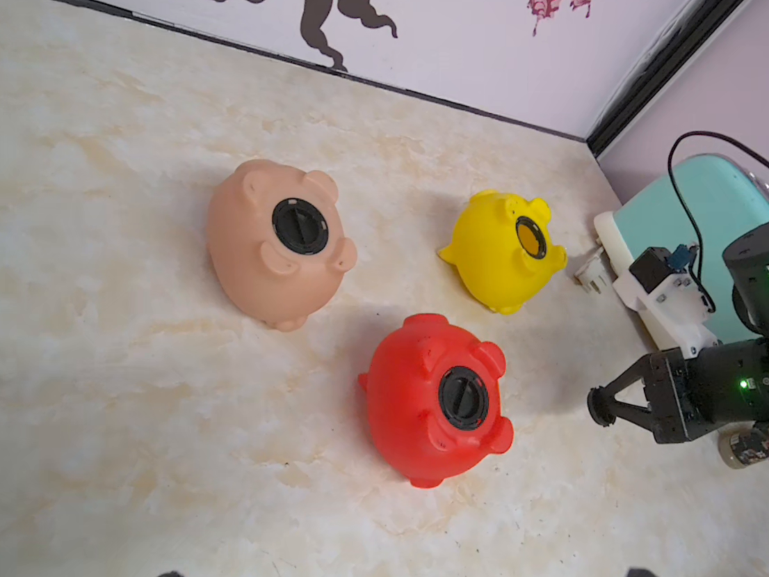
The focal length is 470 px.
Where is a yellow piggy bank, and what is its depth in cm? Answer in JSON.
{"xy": [503, 255], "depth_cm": 45.7}
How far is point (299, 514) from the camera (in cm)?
33.7
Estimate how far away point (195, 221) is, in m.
0.415
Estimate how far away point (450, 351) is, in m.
0.335
